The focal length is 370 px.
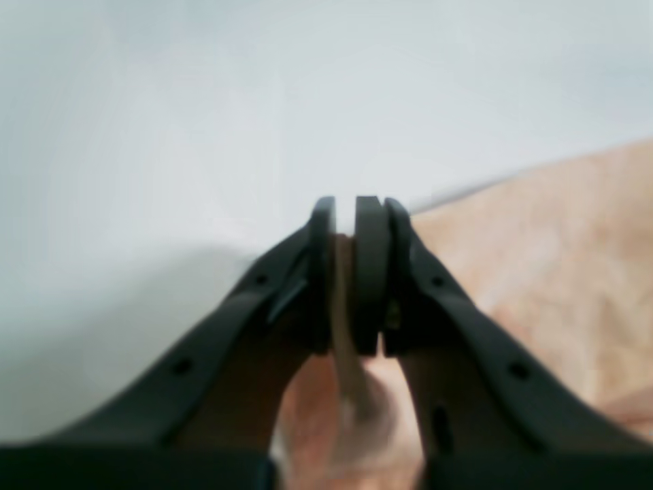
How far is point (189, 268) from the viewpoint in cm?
16.6

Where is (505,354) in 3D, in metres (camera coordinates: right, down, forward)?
(0.031, 0.019, 0.063)

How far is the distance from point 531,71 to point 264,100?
0.113m

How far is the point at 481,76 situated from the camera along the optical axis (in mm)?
151

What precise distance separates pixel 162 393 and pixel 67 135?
16.5 cm

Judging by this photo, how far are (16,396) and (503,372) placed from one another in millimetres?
219

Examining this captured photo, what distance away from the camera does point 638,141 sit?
146 millimetres

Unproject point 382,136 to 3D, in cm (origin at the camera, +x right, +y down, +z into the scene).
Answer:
(2.4, -4.6, 15.6)

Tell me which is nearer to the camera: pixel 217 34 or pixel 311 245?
pixel 311 245

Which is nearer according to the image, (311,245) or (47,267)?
(311,245)

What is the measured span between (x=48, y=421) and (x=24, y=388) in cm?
1.9

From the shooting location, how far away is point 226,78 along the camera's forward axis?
0.163 m

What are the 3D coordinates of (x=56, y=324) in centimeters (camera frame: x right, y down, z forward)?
(-12.4, 3.7, 17.7)

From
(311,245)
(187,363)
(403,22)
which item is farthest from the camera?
(403,22)

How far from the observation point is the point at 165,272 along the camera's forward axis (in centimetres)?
16.8

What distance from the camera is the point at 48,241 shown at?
0.580 feet

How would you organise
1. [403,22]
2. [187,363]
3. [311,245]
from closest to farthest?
[187,363], [311,245], [403,22]

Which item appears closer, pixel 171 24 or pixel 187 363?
pixel 187 363

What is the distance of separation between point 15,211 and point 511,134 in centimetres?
22.5

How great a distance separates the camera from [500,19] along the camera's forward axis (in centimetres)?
15.0

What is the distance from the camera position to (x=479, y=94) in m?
0.151

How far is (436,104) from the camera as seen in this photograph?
0.154 metres

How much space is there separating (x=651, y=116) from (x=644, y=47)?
0.094ft
